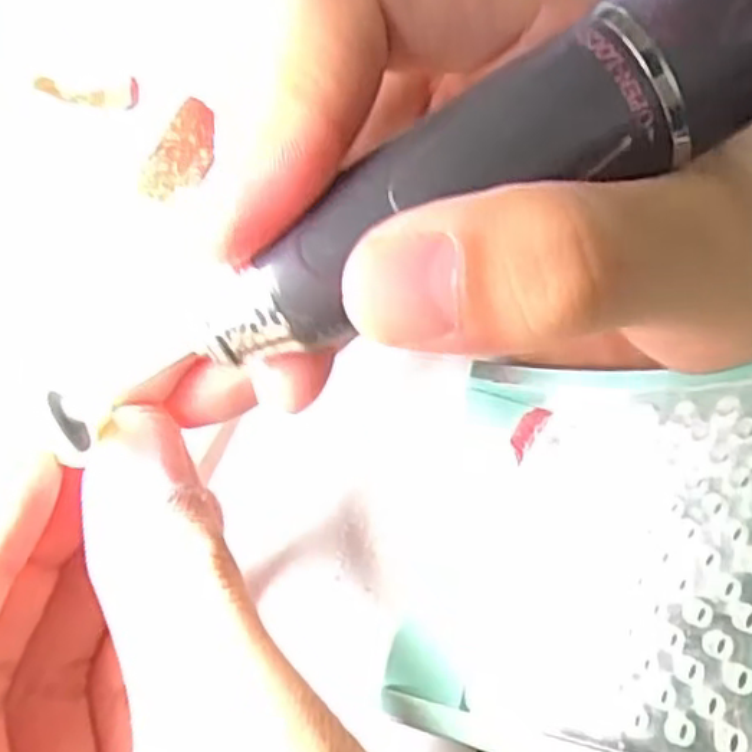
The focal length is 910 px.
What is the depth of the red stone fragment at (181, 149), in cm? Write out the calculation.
Edge pixels: (203, 102), (154, 200)
True span ≈ 2.8 cm
Apparent span = sqrt((203 - 154)^2 + (200 - 102)^2) = 110 px
Depth = focal length * true span / apparent span = 910 * 2.8 / 110 = 23.2 cm
